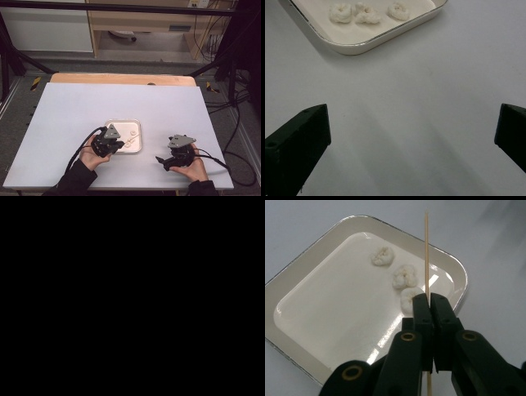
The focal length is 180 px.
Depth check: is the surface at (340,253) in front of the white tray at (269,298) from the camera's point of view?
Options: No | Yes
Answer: No
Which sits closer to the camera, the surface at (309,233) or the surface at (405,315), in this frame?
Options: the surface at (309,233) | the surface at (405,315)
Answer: the surface at (405,315)
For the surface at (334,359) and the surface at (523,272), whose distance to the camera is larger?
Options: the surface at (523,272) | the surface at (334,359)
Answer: the surface at (523,272)
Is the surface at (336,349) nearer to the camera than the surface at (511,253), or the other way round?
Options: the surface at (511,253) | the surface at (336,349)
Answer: the surface at (336,349)
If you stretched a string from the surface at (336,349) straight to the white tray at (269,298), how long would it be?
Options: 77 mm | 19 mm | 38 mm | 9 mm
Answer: 77 mm
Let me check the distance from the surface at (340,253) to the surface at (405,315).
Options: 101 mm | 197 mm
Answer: 101 mm
